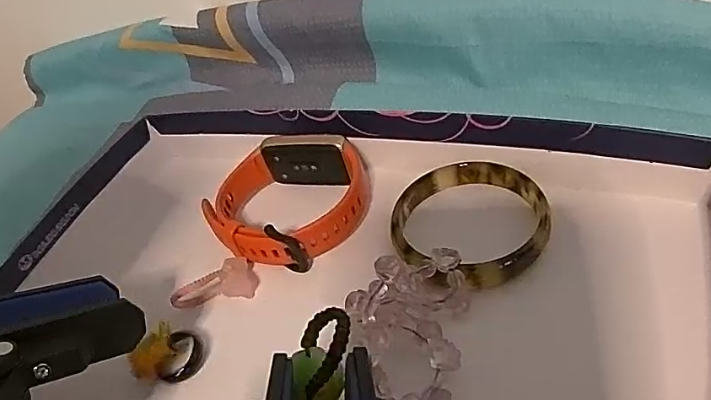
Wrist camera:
Query: Comparing closeness to the camera, which of these claims is accurate: the watch is nearer or the green bead seen at <304, 367> is nearer?
Result: the green bead is nearer
Query: If the image centre were the origin and the x-axis pointed right, would the cloth seen at <511, 47>'s x value be negative or positive?
Result: positive
Query: Rotate this image 180 degrees: would the watch then appear lower than the green bead seen at <304, 367>?
Result: yes
Query: In pixel coordinates with the origin at the top-left and y increasing downward, which has the smaller y value: the green bead seen at <304, 367> or the watch?
Result: the watch
Query: Lowering the maximum range of a depth filter until one of the watch or the green bead seen at <304, 367> is dropped, which goes first?
Result: the watch
